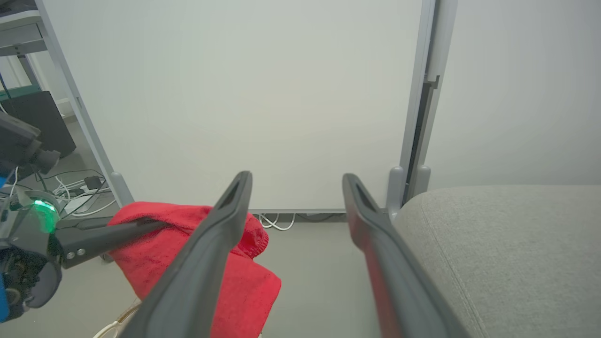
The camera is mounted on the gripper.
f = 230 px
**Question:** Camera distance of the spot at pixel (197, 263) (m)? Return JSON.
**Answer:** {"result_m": 0.064}

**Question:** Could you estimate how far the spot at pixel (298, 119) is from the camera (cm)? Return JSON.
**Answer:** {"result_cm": 64.9}

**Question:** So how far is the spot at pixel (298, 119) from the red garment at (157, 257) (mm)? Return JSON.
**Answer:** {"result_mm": 524}

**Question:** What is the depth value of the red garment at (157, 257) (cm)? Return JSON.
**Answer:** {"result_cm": 18.1}

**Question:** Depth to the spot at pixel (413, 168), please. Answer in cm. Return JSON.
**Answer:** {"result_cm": 70.0}

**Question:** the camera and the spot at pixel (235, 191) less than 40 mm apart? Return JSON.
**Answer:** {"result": false}

